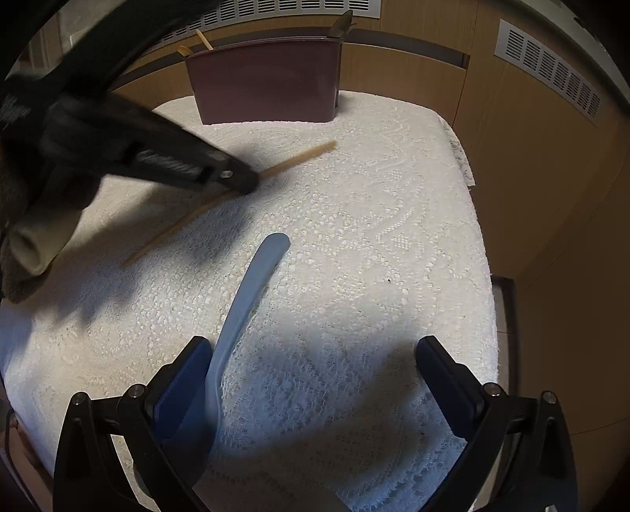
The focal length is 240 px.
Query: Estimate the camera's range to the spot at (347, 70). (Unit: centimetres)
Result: 30.4 centimetres.
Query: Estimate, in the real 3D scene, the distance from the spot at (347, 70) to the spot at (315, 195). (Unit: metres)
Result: 0.312 metres.
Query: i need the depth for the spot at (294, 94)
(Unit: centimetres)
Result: 21.8 centimetres.
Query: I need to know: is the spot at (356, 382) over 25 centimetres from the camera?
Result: Nope.
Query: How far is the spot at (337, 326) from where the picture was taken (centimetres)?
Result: 11.8 centimetres.
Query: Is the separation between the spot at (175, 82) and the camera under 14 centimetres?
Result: Nope.
